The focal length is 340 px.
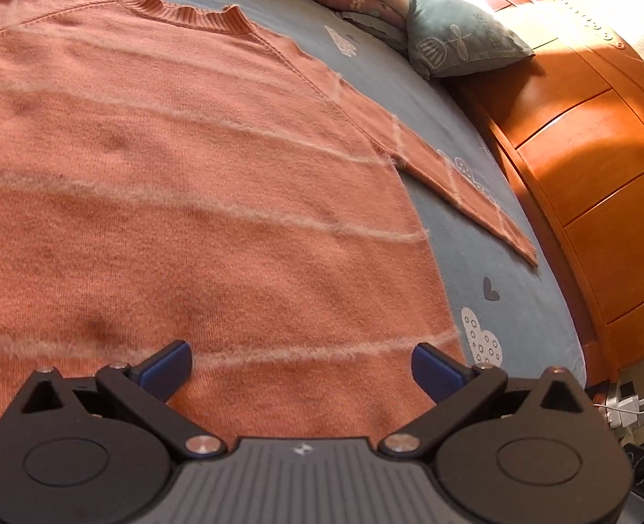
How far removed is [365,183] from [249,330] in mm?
194

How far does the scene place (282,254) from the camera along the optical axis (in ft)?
0.691

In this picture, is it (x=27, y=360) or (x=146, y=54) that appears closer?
(x=27, y=360)

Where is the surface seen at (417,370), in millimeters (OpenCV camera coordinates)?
(44, 49, 143)

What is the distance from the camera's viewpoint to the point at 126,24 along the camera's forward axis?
238 mm

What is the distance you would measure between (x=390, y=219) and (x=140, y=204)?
0.213 meters

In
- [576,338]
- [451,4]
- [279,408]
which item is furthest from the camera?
[451,4]

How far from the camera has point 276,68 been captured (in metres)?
0.336

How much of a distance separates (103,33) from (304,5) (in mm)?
609

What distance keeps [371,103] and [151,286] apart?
41.1 cm

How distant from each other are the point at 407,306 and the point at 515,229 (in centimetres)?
43.7

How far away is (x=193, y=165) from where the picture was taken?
202 mm

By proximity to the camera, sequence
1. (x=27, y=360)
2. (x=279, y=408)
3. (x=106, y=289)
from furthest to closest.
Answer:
(x=279, y=408), (x=106, y=289), (x=27, y=360)

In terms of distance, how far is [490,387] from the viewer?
0.255 ft

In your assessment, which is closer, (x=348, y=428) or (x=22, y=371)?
(x=22, y=371)

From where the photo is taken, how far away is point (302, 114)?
1.022 feet

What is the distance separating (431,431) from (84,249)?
0.534ft

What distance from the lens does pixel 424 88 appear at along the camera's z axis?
0.762 meters

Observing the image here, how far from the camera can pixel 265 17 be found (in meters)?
0.434

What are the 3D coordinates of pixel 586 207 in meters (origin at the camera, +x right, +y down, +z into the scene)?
(0.639, -0.132, 0.621)

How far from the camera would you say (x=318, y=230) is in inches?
9.49

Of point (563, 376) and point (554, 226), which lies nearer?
point (563, 376)

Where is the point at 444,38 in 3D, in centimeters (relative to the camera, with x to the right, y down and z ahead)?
(36.4, -64.2, 77.4)
